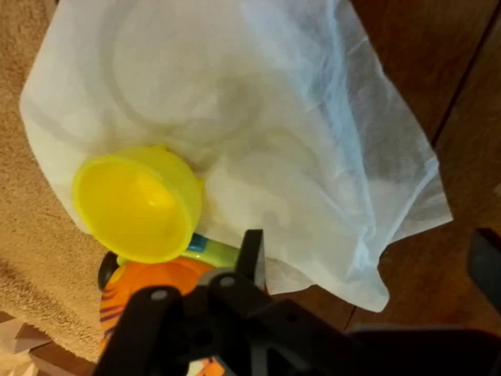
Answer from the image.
- For a 1 in opening, is the glossy yellow cup narrow enough?
A: Yes
B: No
- B
- Depth to the thin white sheet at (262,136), please.
A: 11 in
B: 7 in
C: 24 in
D: 16 in
- B
